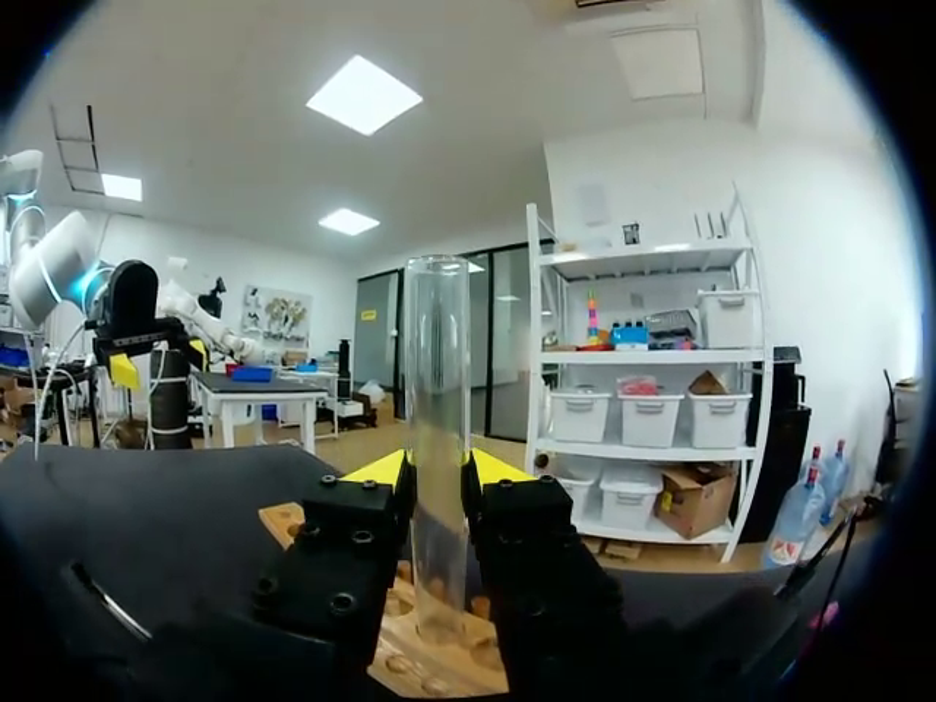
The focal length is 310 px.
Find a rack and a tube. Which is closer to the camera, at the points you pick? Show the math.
Rack: at (563, 277), depth ≈ 173.8 cm
Tube: at (436, 278), depth ≈ 9.9 cm
Depths: 9.9 < 173.8
Closer to the camera: tube
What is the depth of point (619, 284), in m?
1.63
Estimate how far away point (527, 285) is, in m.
3.39
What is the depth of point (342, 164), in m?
2.55
